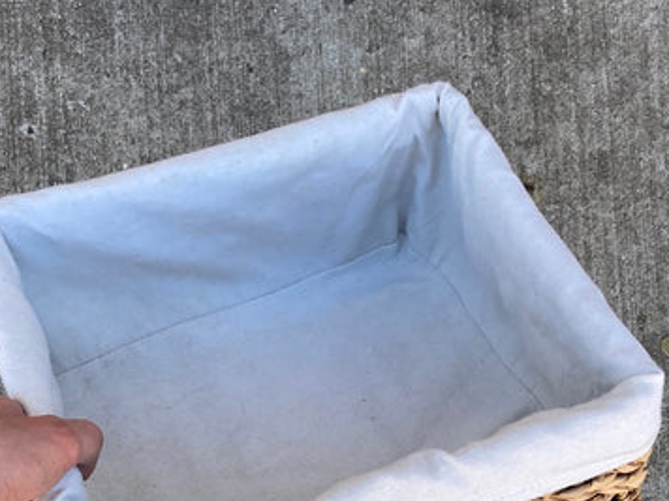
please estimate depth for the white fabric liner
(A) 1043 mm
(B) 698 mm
A
